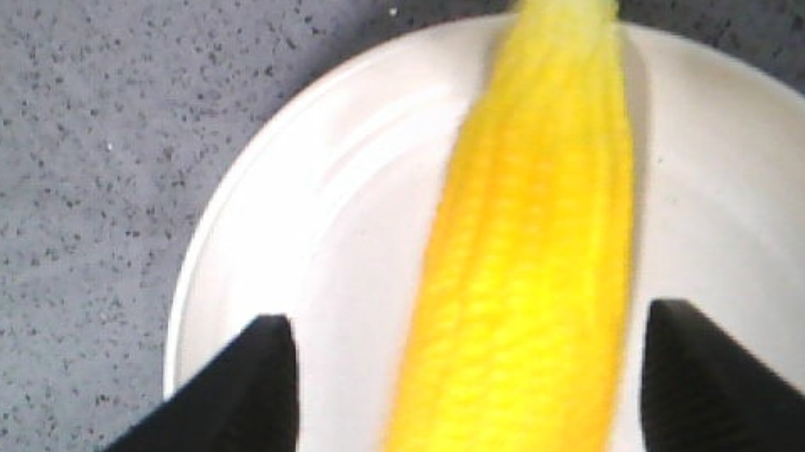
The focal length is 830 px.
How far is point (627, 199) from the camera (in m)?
0.162
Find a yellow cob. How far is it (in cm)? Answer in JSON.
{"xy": [508, 382], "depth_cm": 14.9}
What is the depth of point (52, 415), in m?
0.254
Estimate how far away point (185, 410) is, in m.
0.089
